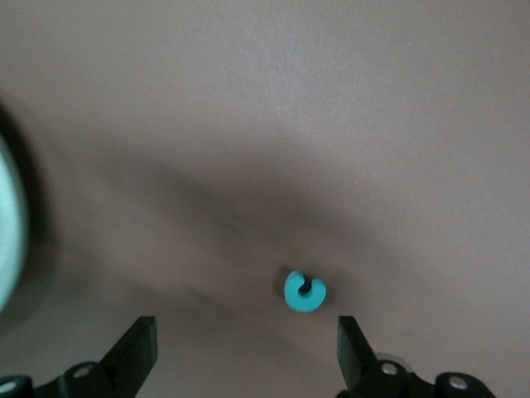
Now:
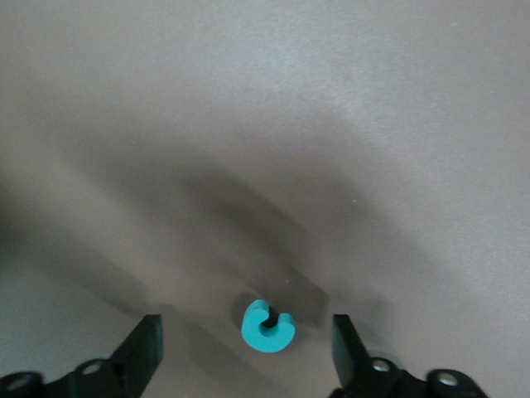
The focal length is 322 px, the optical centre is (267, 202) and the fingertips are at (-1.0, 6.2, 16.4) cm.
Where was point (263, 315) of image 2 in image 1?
[300, 282]
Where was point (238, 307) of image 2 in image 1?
[280, 278]
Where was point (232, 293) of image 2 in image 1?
[272, 268]
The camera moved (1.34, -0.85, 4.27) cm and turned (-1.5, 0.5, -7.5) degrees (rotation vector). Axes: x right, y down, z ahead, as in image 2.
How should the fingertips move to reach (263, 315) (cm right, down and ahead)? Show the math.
Match in image 1: (300, 282)
Lens distortion: small
With the camera's turn undone = (300, 282) rotated by (1.5, -0.5, 7.5) degrees = (287, 276)
Parallax in y = 276 - 315 = -39 px
Pixels from centre = 276 - 202 = 74 px
Depth = (focal length × move down - pixels from centre × move ahead) / parallax = (322 × (-0.85) - 74 × 4.27) / (-39) = (-273.7 - 315.98) / (-39) = -589.68 / (-39) = 15.1 cm
Right of the camera = (x - centre x) × depth / focal length = (263 - 267) × 15.1 / 322 = -0.2 cm
Down from the camera = (y - centre y) × depth / focal length = (315 - 202) × 15.1 / 322 = 5.3 cm
Offset = (right, down, depth) - fingertips = (-0.2, 5.3, 15.1) - (-1.0, 6.2, 16.4) = (0.8, -0.9, -1.3) cm
Would closing now pinch that exact spot? maybe
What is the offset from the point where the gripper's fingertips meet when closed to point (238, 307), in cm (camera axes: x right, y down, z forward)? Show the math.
Match in image 1: (280, 278)
Lens distortion: small
With the camera's turn undone = (280, 278) rotated by (1.5, -0.5, 7.5) degrees = (268, 270)
Parallax in y = 270 - 307 = -37 px
Pixels from centre = 270 - 202 = 68 px
Depth = (focal length × move down - pixels from centre × move ahead) / parallax = (322 × (-0.85) - 68 × 4.27) / (-37) = (-273.7 - 290.36) / (-37) = -564.06 / (-37) = 15.2 cm
Right of the camera = (x - centre x) × depth / focal length = (238 - 267) × 15.2 / 322 = -1.4 cm
Down from the camera = (y - centre y) × depth / focal length = (307 - 202) × 15.2 / 322 = 5.0 cm
Offset = (right, down, depth) - fingertips = (-1.4, 5.0, 15.2) - (-1.0, 6.2, 16.4) = (-0.4, -1.2, -1.2) cm
Would closing now pinch that exact spot? maybe
